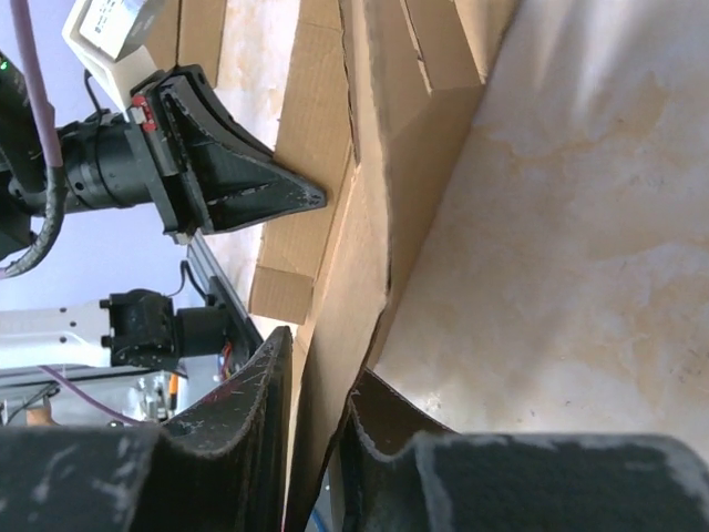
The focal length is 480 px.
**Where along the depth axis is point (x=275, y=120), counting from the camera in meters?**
0.450m

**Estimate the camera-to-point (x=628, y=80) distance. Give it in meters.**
0.164m

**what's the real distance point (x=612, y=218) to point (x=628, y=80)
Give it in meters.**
0.046m

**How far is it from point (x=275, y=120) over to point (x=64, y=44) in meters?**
0.425m

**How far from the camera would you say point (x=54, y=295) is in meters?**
0.779m

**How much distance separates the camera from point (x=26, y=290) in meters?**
0.752m

